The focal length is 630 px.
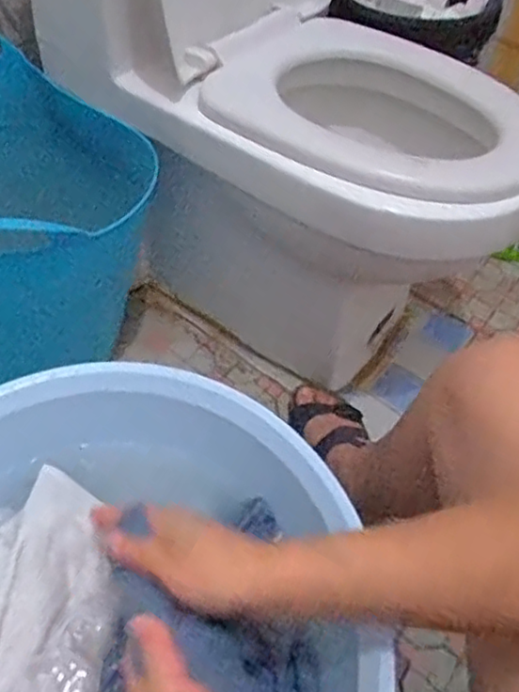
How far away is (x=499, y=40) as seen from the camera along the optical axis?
98.5 centimetres

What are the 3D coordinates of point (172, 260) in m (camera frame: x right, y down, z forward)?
(-0.131, -0.129, 0.932)

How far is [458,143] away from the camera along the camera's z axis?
0.817 m

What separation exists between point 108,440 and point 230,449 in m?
0.116

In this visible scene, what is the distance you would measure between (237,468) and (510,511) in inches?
10.07

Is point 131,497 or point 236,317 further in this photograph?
point 236,317

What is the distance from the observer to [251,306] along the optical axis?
0.937 metres

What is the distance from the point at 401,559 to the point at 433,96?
0.630 m

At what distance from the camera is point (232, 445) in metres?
0.577

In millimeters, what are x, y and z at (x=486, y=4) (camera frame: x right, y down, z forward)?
(363, -542, 942)

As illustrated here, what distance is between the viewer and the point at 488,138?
0.752m

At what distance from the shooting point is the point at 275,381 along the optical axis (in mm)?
979

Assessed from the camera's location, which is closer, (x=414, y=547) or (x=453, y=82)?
(x=414, y=547)

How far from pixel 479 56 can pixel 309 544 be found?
0.865 meters

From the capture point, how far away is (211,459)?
589mm

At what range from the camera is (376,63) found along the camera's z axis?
81.0cm

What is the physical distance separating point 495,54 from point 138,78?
0.620 meters

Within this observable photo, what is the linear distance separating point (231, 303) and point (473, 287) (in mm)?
455

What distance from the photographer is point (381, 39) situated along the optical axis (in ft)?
2.641

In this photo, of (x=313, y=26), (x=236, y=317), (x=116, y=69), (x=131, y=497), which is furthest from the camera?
(x=236, y=317)

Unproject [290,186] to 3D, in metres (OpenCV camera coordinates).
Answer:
(0.033, -0.172, 0.660)

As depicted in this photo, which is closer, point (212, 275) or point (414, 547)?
point (414, 547)

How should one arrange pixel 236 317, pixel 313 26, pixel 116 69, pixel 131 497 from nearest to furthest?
pixel 131 497 < pixel 116 69 < pixel 313 26 < pixel 236 317
